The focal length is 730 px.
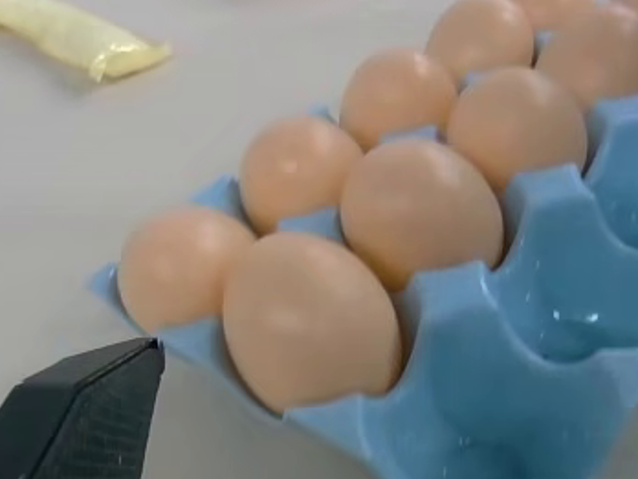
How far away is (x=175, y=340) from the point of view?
17.0 cm

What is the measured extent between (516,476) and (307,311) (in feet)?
0.188

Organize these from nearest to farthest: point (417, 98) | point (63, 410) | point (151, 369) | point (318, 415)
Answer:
point (63, 410)
point (151, 369)
point (318, 415)
point (417, 98)

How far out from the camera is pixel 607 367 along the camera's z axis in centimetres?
13.9

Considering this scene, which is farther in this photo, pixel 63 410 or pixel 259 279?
pixel 259 279

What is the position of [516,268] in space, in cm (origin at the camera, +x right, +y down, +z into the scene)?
(4.9, 0.7, 18.0)

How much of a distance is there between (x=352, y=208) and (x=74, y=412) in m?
0.114

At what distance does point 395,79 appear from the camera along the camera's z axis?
8.82 inches

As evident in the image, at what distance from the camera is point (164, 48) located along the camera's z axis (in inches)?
15.63

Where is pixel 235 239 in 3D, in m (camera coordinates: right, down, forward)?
(-0.021, 0.000, 0.183)

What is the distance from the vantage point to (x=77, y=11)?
1.357 feet

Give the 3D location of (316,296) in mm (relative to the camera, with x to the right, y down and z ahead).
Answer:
(-1, 12, 154)

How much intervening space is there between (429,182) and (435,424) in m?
0.057

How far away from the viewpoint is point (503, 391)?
0.156m

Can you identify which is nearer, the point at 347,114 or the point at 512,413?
the point at 512,413

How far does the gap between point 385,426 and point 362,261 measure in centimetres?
4.7

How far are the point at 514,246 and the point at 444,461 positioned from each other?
5.9 cm

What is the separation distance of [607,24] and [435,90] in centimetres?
5.8

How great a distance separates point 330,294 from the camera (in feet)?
0.505

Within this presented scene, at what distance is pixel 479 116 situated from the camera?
199 mm

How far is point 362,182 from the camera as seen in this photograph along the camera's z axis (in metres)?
0.179

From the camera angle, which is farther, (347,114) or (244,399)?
(347,114)

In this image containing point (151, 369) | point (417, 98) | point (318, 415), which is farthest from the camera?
point (417, 98)
